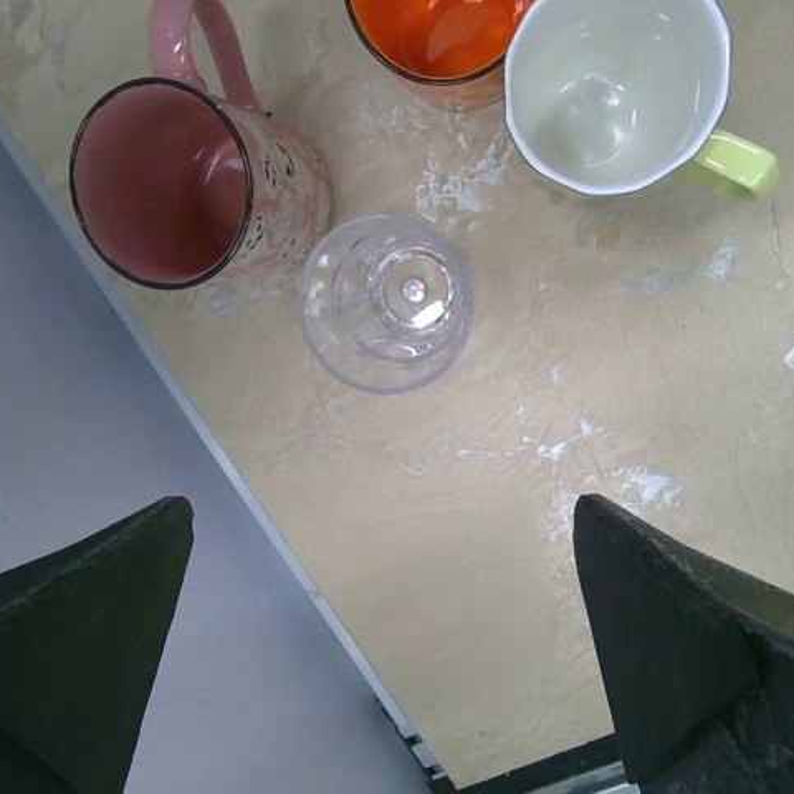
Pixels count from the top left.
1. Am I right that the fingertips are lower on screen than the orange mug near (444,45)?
yes
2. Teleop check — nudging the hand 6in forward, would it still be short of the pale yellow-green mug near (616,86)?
yes
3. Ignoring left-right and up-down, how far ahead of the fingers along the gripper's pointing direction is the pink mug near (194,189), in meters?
0.260m
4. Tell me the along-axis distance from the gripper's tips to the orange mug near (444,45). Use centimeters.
29.9cm
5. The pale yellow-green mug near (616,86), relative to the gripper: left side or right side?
right
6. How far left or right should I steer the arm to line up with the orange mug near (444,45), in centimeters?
right 2.5cm
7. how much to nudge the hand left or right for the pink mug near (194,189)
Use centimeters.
left 11.9cm
